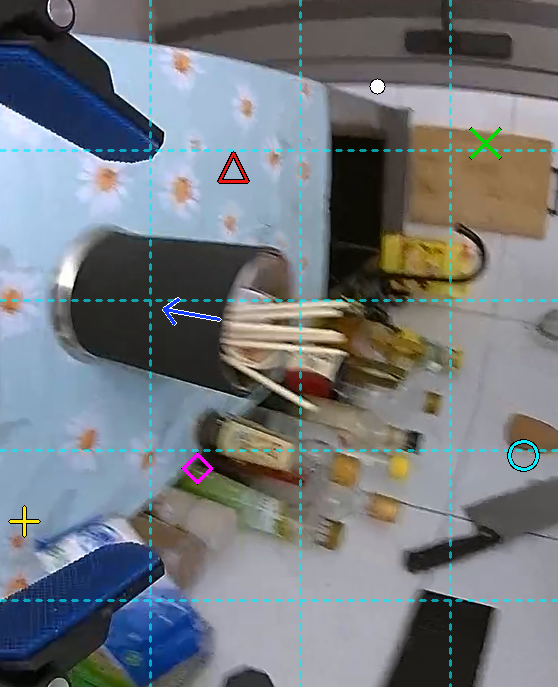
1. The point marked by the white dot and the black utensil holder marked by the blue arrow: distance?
1.11 m
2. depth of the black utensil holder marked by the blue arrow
0.31 m
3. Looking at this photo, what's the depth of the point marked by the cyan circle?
0.67 m
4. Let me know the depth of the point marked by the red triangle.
0.54 m
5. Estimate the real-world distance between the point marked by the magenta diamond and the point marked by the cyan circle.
0.50 m
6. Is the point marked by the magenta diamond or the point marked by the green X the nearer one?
the point marked by the magenta diamond
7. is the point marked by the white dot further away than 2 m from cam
nope
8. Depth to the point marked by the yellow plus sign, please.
0.35 m
